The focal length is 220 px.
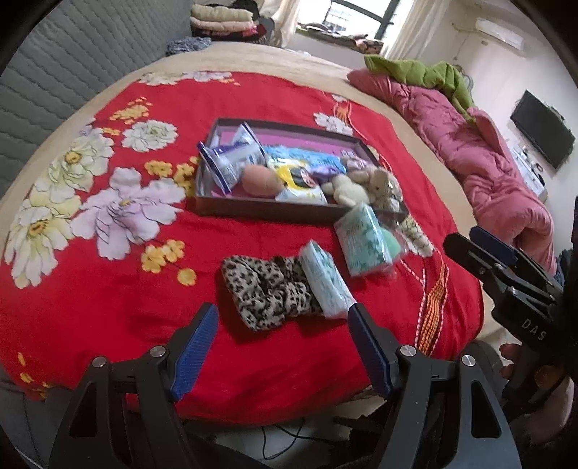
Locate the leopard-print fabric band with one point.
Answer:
(267, 294)

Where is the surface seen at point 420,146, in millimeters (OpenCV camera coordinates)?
(511, -382, 666)

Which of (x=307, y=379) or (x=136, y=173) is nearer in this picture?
(x=307, y=379)

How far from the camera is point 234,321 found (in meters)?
0.200

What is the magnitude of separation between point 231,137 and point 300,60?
3.800 feet

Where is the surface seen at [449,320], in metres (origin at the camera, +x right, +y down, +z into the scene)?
(0.249, 0.111, 0.257)

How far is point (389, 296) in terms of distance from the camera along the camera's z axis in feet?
0.861

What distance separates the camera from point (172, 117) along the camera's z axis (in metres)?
0.353

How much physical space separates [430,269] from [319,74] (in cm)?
109.7

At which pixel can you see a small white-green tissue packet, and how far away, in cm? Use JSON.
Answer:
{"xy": [325, 285], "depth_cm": 19.8}

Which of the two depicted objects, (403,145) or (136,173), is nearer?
(136,173)

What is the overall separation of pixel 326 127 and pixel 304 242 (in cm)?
35.6

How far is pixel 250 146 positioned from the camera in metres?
0.284

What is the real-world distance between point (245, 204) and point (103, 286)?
0.185 meters

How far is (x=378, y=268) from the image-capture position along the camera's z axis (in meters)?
0.241

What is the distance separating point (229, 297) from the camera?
211 mm

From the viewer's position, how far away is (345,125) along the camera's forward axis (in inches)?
20.08

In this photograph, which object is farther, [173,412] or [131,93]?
[131,93]

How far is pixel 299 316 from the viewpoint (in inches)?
8.62
